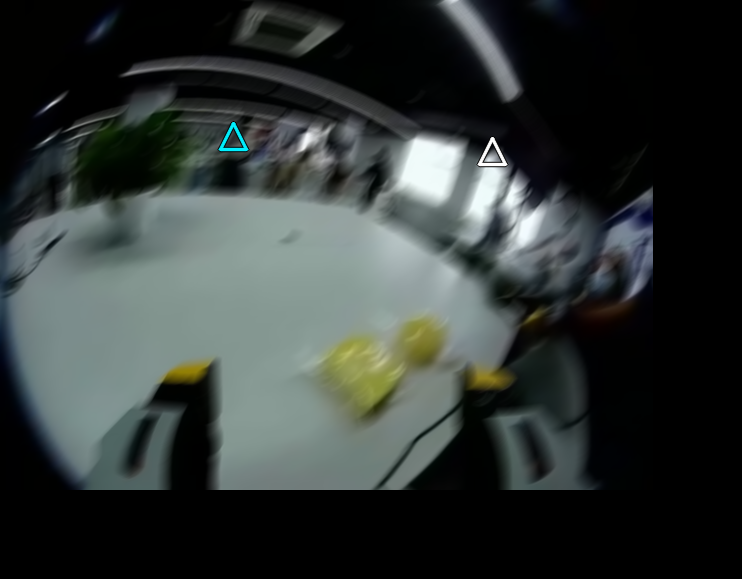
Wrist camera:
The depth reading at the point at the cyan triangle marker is 202.8 centimetres.
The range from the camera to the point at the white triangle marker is 331.7 centimetres.
